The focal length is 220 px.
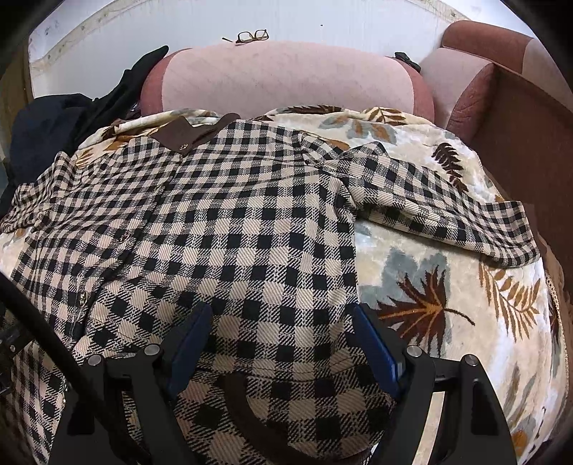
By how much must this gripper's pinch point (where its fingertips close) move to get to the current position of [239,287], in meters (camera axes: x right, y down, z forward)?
(-0.031, -0.008, 0.019)

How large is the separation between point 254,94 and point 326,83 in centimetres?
16.5

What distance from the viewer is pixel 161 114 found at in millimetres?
364

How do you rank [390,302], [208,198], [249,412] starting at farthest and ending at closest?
1. [208,198]
2. [390,302]
3. [249,412]

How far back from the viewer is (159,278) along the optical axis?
0.509ft

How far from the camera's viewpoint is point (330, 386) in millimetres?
99

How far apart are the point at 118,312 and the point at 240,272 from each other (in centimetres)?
9.9

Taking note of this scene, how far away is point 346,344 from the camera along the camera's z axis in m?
0.118

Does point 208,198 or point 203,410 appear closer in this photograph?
point 203,410

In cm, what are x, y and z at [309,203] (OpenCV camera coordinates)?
(2.2, -3.6, 18.2)

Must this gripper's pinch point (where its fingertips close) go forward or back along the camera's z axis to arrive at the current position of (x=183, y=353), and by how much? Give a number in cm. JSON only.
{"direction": "back", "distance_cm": 5.8}

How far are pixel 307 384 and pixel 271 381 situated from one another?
0.021 m

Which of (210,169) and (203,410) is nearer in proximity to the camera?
(203,410)

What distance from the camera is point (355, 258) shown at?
177 mm

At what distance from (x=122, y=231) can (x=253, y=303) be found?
0.505ft

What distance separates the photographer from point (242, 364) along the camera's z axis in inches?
4.64

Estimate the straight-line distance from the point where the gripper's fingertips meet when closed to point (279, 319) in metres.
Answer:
0.014

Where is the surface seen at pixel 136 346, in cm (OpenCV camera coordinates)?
(-10.0, 6.9, 11.5)

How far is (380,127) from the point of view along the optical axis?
1.243 feet

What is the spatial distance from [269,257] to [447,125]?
652mm

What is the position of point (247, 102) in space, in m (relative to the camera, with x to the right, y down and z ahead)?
(-0.080, -0.321, 0.414)

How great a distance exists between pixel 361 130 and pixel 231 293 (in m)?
0.404

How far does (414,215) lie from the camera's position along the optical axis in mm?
175

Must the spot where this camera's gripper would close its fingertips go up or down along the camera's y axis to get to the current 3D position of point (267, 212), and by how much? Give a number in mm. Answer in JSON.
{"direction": "up", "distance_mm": 64}

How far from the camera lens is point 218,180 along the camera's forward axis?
9.31 inches

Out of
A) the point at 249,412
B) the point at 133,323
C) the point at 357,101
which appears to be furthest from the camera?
the point at 357,101
